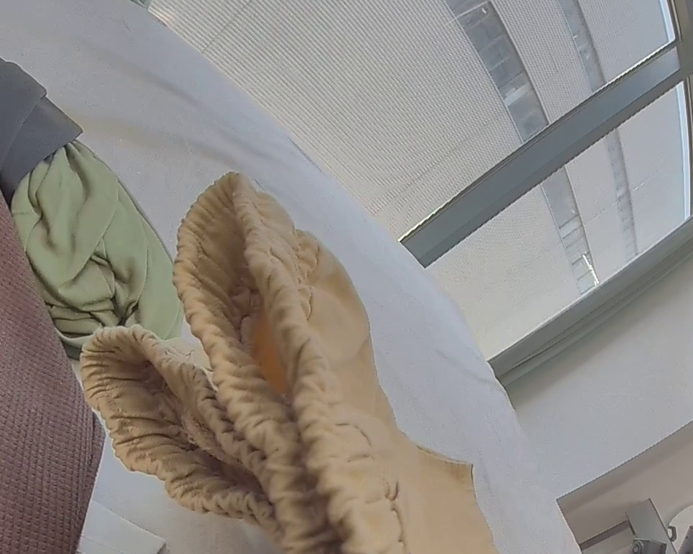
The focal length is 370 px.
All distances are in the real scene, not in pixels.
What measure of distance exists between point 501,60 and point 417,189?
0.567 metres

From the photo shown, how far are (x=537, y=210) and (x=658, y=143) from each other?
776mm

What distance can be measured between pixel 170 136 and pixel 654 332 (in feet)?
7.470

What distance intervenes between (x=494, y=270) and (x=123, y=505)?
1818 mm

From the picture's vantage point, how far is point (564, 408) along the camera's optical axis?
1774mm

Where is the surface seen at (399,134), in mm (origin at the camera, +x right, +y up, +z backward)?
(183, 507, -1310)

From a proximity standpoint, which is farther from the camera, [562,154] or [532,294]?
[532,294]

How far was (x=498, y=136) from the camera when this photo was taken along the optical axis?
140.2 centimetres

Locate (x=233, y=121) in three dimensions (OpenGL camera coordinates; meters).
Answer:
(-0.190, 0.271, -0.623)

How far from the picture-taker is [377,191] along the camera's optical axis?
1436 millimetres

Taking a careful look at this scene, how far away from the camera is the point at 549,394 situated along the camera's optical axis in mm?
1857

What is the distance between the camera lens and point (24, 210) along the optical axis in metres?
0.145

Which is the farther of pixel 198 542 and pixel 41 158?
pixel 41 158

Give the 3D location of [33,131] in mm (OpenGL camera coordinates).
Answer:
(-167, 88, -165)

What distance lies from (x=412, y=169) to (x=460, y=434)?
3.598 feet

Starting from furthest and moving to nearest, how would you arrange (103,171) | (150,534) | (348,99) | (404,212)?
(404,212) → (348,99) → (103,171) → (150,534)

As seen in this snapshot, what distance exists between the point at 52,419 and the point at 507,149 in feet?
5.390

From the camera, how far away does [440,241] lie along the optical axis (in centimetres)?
149.9

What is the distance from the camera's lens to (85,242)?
166 millimetres

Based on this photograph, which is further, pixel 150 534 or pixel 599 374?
pixel 599 374

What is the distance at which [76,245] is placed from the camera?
0.531 ft

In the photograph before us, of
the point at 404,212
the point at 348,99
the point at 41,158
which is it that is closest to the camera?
the point at 41,158

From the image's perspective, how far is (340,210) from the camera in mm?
856
